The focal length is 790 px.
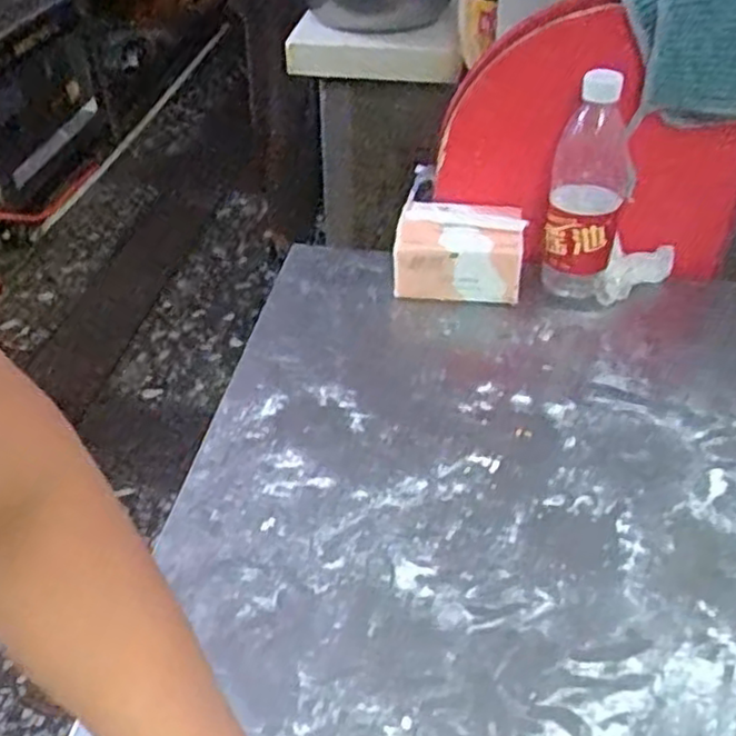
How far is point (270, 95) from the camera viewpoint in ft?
4.88

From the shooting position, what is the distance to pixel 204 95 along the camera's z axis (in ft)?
8.52

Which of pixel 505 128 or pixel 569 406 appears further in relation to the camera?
pixel 505 128

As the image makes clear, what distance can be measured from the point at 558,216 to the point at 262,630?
458 mm

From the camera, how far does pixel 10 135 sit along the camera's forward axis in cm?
243.9

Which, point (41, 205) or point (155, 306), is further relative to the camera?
point (41, 205)

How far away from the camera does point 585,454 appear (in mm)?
622

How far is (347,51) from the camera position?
124.8 cm

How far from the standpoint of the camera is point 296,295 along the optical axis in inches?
32.33

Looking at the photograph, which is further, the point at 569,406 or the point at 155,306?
the point at 155,306

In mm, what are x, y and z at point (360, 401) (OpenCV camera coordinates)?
(-6, 29, 673)

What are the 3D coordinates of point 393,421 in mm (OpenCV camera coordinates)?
(21, 45, 655)

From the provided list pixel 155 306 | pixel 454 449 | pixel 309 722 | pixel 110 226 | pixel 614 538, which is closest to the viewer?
pixel 309 722

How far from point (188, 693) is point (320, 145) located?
1.26 meters

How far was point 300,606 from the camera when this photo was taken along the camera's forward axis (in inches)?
20.77

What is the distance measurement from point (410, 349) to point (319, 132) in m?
0.84

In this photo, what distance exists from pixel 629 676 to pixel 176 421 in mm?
1442

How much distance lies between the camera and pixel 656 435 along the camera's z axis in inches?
25.13

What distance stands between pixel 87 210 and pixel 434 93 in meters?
1.63

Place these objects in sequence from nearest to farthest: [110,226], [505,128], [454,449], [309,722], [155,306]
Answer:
[309,722] < [454,449] < [505,128] < [155,306] < [110,226]

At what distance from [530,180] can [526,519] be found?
69.7 cm

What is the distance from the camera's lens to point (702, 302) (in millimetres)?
801

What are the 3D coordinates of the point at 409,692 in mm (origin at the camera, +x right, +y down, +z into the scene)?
(25, 197, 479)
